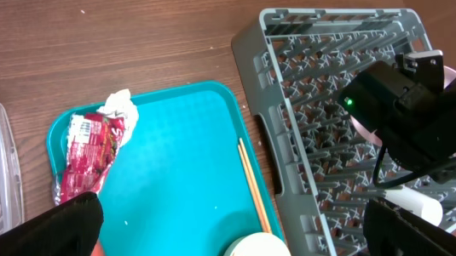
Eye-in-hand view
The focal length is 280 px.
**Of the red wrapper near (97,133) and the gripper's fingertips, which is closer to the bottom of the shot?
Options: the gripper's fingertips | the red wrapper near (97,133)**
the gripper's fingertips

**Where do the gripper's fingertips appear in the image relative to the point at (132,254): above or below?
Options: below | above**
above

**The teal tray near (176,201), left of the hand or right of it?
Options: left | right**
left

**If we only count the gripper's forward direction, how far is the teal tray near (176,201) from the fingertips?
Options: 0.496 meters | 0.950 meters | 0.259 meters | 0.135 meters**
0.259 meters

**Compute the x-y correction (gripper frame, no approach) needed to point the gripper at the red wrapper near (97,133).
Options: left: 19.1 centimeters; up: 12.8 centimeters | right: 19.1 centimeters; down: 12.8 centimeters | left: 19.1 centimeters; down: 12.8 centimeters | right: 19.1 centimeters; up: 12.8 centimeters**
left: 19.1 centimeters; down: 12.8 centimeters

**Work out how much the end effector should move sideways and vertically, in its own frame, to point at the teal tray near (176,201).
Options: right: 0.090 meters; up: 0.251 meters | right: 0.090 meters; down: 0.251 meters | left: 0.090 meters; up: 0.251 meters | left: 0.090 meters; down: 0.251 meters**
left: 0.090 meters; down: 0.251 meters

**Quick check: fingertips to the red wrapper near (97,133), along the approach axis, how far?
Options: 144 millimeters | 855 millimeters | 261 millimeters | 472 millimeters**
261 millimeters

